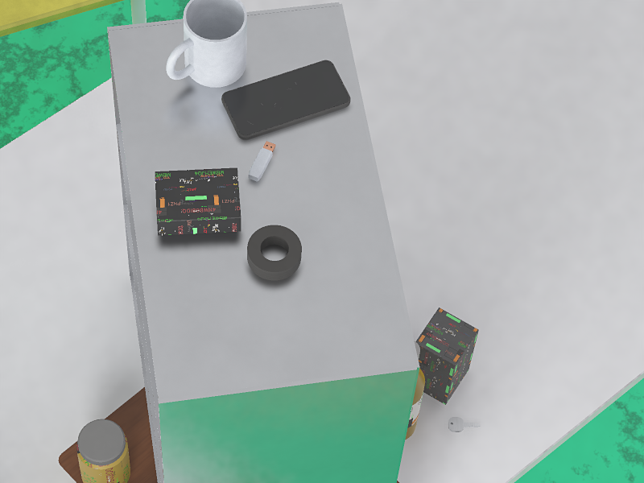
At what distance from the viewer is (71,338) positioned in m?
2.75

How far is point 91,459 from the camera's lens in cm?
252.8

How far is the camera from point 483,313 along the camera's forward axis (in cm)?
279.6

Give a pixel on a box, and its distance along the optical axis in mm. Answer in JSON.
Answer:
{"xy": [445, 353], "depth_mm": 2616}

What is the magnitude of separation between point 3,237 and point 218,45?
0.78 metres

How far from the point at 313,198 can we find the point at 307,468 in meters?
0.33

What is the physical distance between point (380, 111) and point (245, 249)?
886 millimetres

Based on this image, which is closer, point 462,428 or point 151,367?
point 151,367

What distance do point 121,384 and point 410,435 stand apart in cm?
42.2

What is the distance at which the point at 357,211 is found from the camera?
2.16 meters

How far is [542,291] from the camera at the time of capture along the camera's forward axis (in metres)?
2.82

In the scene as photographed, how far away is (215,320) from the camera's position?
207.9cm

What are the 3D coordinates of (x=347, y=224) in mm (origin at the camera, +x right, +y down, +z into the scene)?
(29, -20, 2149)

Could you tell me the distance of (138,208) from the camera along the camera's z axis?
2147mm

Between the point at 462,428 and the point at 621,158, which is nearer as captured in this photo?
the point at 462,428

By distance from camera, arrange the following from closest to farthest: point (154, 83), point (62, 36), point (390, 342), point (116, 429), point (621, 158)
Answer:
point (390, 342) < point (154, 83) < point (116, 429) < point (621, 158) < point (62, 36)

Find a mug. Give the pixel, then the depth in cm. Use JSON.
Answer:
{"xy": [211, 54], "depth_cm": 217.7}

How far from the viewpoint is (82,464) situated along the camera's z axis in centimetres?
255.5

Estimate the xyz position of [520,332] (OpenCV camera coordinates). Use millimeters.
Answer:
(292, 135, 2782)
